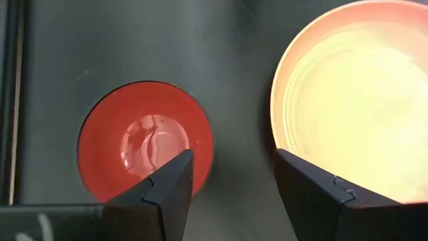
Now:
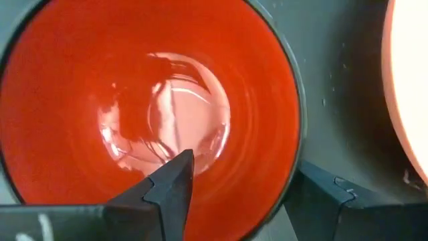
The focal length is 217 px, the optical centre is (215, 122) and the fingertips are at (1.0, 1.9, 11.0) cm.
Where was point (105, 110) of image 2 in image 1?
[123, 142]
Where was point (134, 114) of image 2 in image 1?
[138, 145]
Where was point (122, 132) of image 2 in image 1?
[130, 154]
